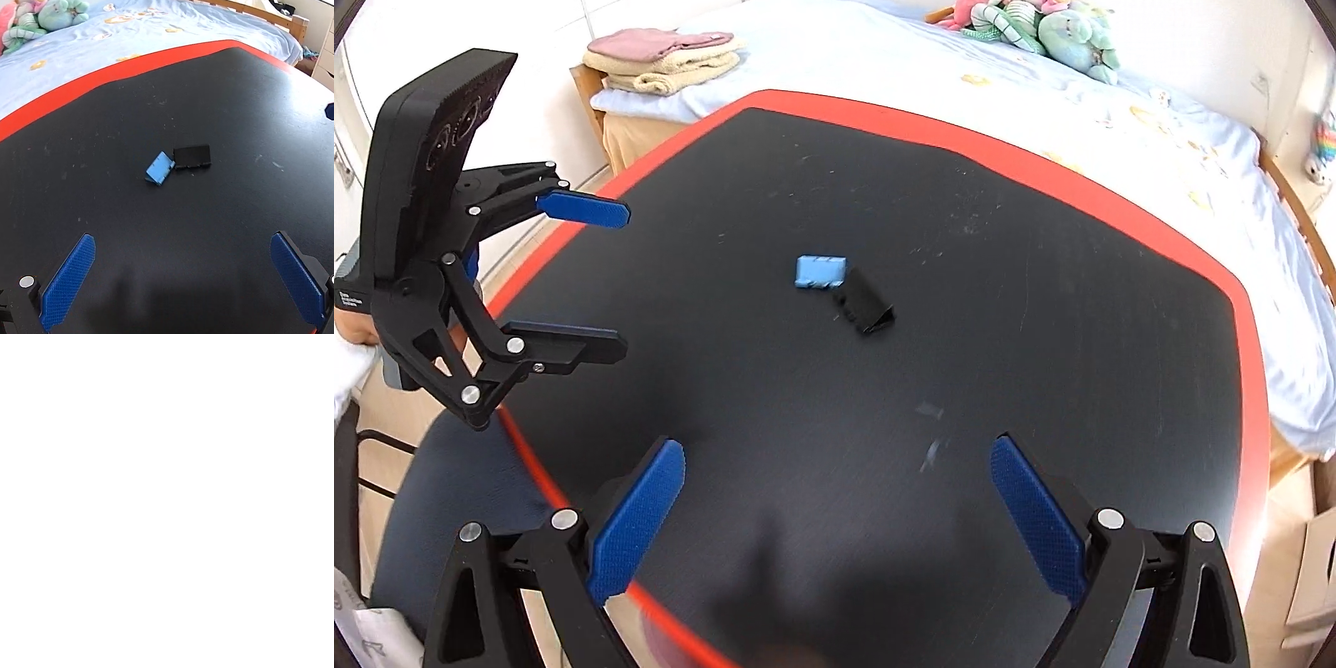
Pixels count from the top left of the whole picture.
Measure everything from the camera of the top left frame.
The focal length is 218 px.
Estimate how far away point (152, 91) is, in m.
0.327
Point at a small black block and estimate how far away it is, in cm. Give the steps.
Pixel: (192, 156)
Edges: (174, 159), (210, 155)
Size in the image = sqrt((210 - 174)^2 + (159 - 155)^2) = 36 px
Actual size ≈ 4.1 cm
Distance = focal length * actual size / size in the image = 218 * 4.1 / 36 = 24.8 cm
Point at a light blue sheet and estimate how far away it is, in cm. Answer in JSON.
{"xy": [56, 64], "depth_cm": 54.9}
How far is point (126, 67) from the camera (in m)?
0.383
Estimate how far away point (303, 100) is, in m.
0.339
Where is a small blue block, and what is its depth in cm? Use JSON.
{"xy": [159, 169], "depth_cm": 22.6}
